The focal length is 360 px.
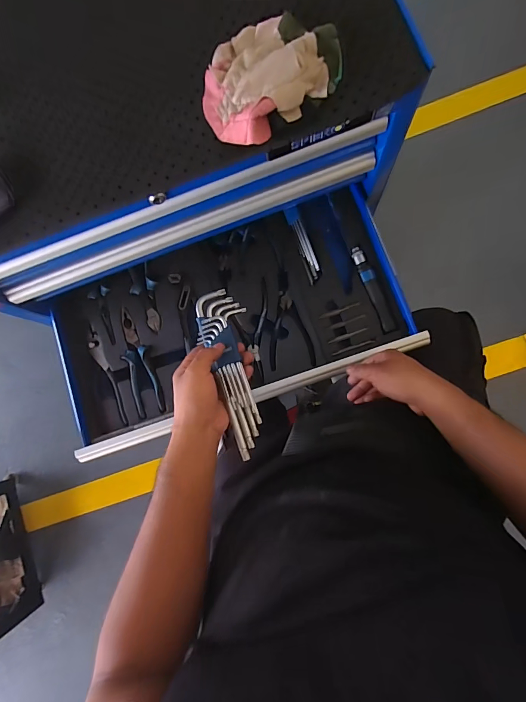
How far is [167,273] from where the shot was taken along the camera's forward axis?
655 mm

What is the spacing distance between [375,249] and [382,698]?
56.7 cm

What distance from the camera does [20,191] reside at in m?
0.428

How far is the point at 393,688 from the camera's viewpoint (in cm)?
18.5

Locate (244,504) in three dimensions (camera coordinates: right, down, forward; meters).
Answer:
(-0.022, 0.177, 0.413)

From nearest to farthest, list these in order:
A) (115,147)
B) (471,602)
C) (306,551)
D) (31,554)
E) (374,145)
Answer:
(471,602) → (306,551) → (115,147) → (374,145) → (31,554)

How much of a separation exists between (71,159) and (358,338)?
1.563 ft

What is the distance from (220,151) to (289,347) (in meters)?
0.316

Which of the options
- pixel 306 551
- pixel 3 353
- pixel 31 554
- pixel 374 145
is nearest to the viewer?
pixel 306 551

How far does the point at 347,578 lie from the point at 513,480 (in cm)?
19.8

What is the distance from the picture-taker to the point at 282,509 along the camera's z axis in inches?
13.72

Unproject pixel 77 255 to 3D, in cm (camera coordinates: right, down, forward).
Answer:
(-29.5, -15.2, 56.6)

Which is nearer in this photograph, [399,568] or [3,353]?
[399,568]

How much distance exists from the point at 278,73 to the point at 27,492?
1.613 metres

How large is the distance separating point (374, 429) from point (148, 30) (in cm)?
59.7

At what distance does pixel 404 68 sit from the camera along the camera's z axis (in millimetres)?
393

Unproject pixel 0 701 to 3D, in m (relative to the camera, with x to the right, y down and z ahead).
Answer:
(-1.027, 1.368, 1.394)

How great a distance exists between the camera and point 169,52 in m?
0.441

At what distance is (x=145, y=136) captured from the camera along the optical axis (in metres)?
0.428

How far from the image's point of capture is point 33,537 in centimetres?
131.3

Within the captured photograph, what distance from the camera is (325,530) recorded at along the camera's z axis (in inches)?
11.79

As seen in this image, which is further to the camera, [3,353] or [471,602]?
[3,353]

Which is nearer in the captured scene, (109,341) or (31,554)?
(109,341)
